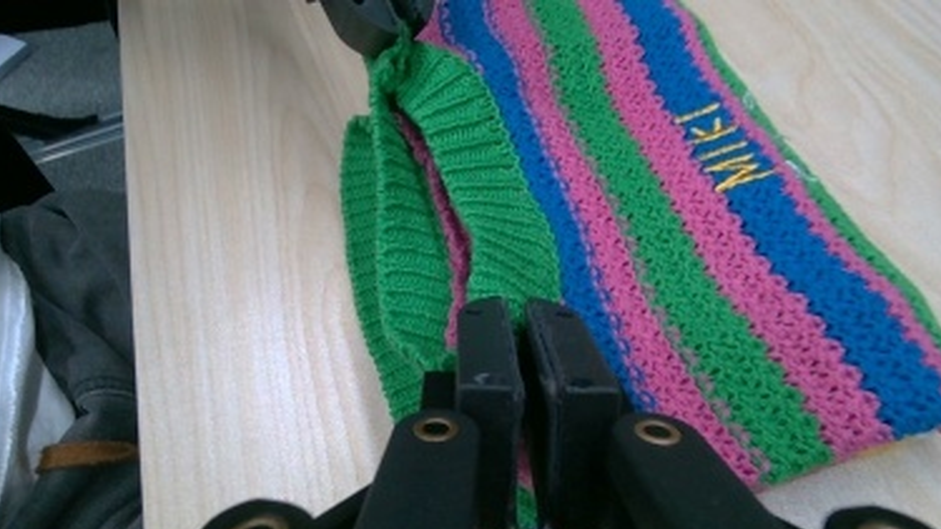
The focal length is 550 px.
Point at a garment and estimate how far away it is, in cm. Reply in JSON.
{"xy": [570, 171], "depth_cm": 15.0}
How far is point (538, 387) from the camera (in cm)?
7.9
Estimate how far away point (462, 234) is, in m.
0.132
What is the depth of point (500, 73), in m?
0.178
